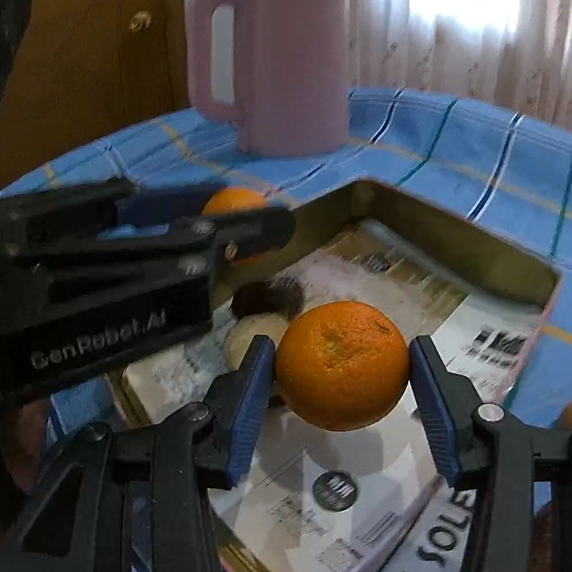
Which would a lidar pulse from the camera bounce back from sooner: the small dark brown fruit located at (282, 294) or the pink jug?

the small dark brown fruit

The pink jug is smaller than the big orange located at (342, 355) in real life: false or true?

false

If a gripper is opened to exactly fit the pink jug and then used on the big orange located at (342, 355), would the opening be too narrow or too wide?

too wide

